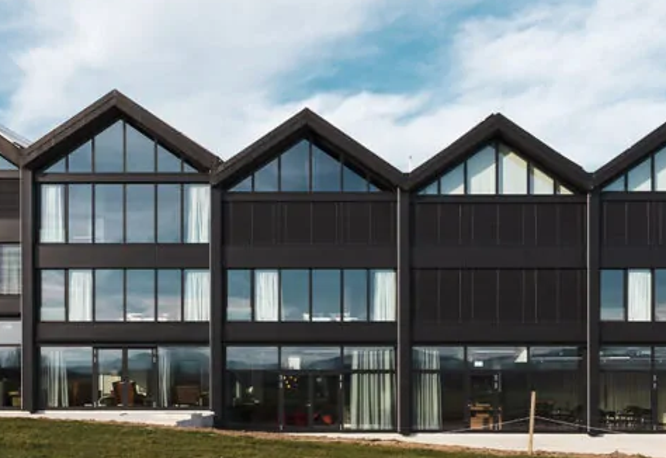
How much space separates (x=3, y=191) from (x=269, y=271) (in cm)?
997

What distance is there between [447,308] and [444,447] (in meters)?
7.66

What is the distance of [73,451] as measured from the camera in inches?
535

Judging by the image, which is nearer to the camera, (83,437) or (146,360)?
(83,437)

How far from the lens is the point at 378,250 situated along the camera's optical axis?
86.3 ft

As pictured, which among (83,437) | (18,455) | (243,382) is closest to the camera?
(18,455)

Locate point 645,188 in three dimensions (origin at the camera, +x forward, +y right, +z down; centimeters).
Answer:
(2695, 1098, -140)

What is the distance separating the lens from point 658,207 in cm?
2690

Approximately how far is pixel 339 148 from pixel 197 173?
5105mm

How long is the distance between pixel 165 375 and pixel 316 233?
24.0 feet

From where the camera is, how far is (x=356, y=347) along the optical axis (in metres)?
26.3

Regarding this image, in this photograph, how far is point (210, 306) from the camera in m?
26.2

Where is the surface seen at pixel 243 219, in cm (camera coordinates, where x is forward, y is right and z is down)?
(2631, -314, -31)

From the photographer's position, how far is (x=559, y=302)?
26.5m

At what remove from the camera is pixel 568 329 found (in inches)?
1043

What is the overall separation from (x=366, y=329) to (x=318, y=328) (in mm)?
1658

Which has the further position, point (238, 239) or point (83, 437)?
point (238, 239)

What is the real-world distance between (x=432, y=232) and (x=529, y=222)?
341 centimetres

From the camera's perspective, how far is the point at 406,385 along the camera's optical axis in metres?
26.1

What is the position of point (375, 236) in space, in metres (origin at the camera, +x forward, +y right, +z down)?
(26.37, 1.48, 0.28)

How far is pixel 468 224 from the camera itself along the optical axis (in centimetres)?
2649

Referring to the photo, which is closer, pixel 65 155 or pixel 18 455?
pixel 18 455

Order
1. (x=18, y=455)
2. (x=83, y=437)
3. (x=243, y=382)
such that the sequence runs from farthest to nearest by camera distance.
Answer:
1. (x=243, y=382)
2. (x=83, y=437)
3. (x=18, y=455)
